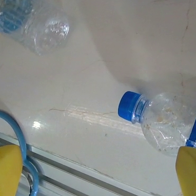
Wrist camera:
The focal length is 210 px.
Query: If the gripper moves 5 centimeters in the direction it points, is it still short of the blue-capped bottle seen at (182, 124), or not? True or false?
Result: True.
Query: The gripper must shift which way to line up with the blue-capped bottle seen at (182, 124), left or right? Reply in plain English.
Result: To center on the blue-capped bottle seen at (182, 124), the arm must translate right.
